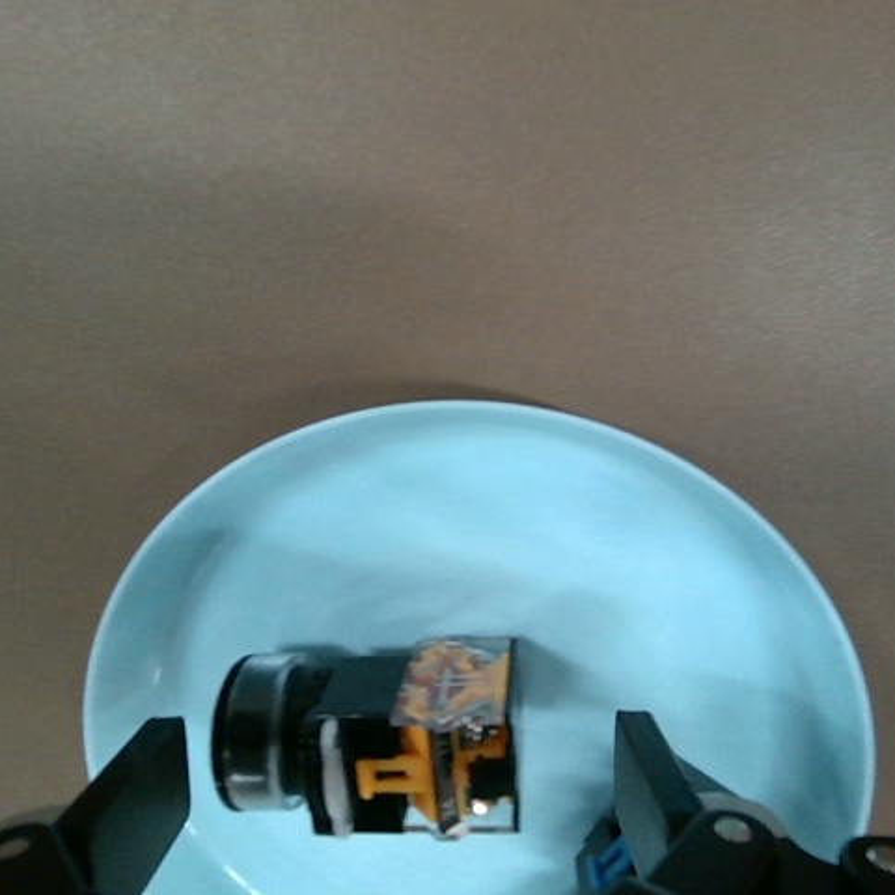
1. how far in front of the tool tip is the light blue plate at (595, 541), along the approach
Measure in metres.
0.007 metres
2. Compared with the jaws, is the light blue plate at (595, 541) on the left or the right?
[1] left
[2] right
2
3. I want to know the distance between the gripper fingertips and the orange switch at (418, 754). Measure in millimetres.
18 millimetres
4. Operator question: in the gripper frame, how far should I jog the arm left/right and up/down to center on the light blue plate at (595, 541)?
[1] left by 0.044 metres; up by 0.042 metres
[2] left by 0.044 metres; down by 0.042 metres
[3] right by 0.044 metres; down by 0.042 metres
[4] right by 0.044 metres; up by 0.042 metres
4
